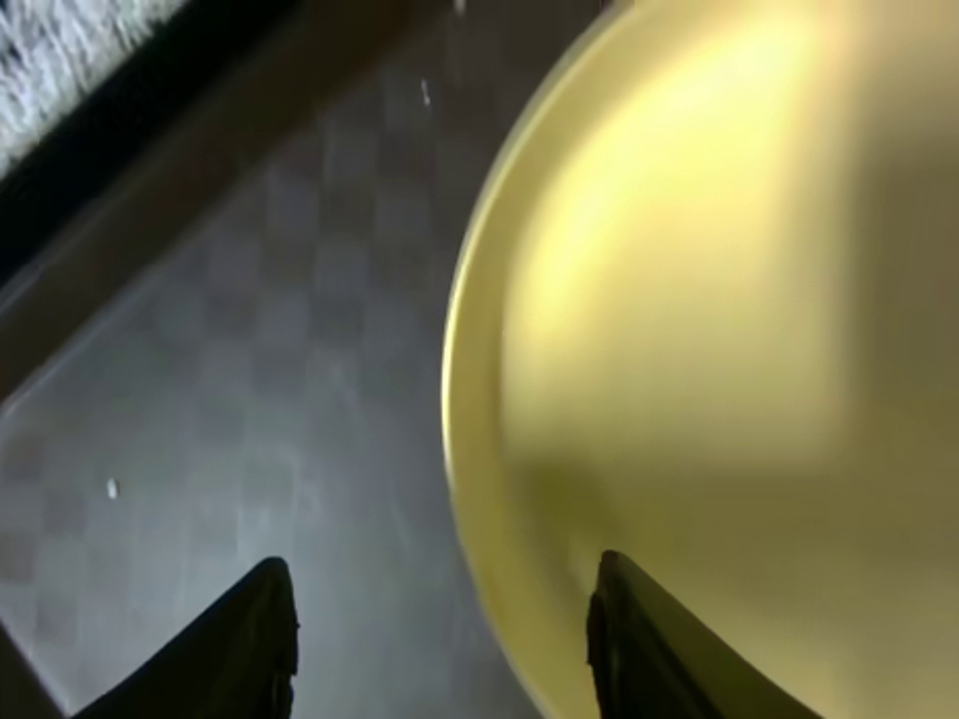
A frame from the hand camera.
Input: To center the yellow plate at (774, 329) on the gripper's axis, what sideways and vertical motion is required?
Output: 6.8 centimeters to the right, then 2.3 centimeters up
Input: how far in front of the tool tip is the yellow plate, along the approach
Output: 5.3 centimeters
